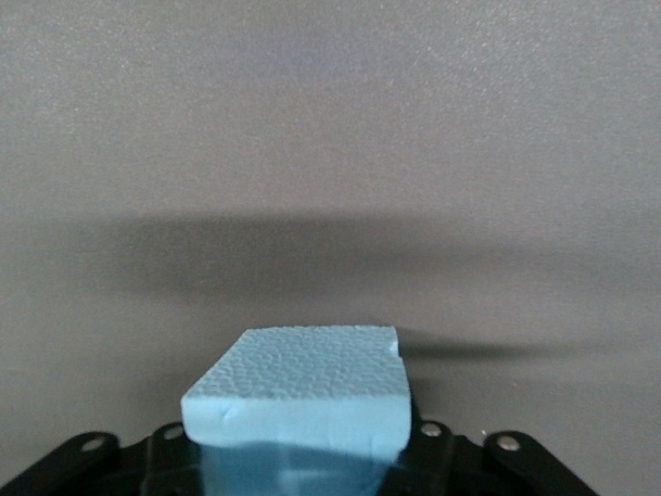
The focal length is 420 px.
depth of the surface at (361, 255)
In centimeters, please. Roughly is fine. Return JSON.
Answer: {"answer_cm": 15}
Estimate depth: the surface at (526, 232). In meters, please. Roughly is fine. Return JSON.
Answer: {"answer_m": 0.14}
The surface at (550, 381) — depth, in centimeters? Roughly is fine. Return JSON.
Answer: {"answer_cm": 15}
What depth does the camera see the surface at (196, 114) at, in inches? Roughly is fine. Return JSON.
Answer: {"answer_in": 6}
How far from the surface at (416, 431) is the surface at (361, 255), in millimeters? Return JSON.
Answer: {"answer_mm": 61}
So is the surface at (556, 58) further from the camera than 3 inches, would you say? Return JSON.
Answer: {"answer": true}
